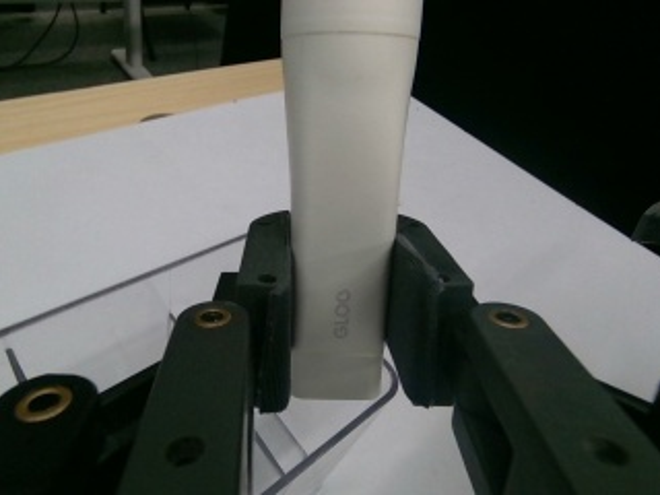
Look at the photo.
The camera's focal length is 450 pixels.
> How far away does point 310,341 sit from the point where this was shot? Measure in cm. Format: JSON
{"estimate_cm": 9.8}
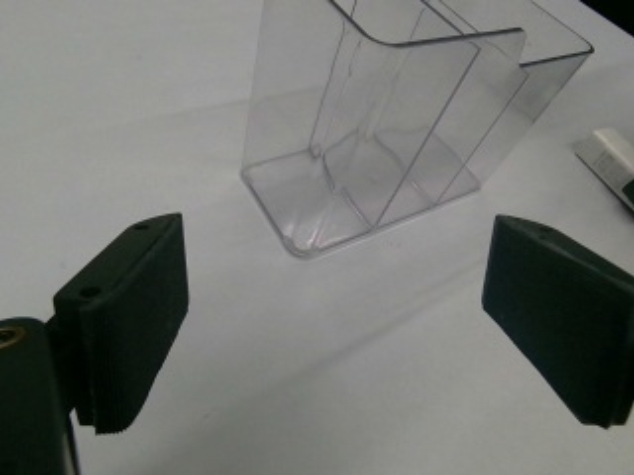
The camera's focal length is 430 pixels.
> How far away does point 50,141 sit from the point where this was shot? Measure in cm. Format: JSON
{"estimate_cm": 19.5}
